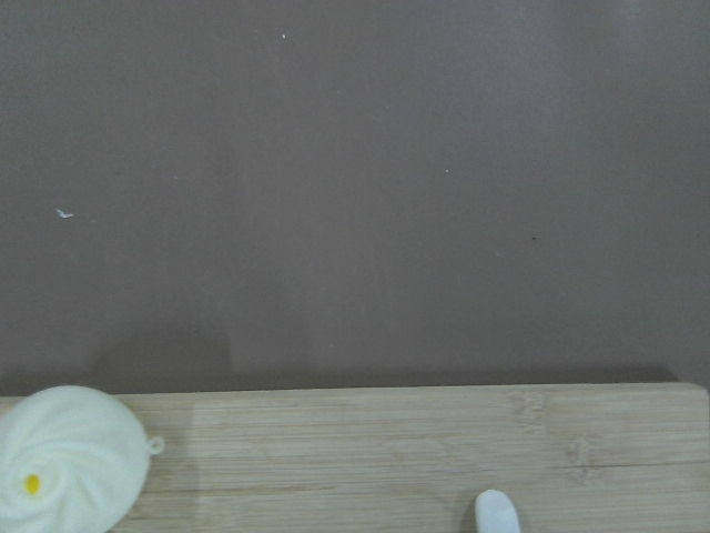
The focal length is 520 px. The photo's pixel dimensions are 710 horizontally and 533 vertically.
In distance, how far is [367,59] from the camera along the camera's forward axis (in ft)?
0.824

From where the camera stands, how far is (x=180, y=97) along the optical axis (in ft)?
0.798

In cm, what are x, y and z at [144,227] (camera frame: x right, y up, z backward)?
(-9.7, 2.0, -23.8)

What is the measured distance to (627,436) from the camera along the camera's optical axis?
23.2 centimetres

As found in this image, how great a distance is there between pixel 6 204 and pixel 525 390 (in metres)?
0.250

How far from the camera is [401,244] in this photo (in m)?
0.247

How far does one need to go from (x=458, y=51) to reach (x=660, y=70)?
0.106 meters

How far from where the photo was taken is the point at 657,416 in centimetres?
23.4

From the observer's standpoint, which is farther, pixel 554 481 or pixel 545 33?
pixel 545 33

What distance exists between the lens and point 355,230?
245 mm

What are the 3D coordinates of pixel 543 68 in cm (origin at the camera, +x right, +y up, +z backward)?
(9.4, 10.1, -25.8)

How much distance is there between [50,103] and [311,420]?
188 millimetres

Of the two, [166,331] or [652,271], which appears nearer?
[166,331]

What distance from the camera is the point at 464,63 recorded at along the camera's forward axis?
255mm

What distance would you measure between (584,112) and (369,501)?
0.212m

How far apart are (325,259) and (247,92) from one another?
0.088m

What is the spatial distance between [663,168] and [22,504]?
0.311 meters

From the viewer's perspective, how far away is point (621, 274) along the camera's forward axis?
0.254 meters

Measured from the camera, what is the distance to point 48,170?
236 mm

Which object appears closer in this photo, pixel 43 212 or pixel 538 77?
pixel 43 212

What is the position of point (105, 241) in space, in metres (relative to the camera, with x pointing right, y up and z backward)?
(-0.114, 0.013, -0.236)
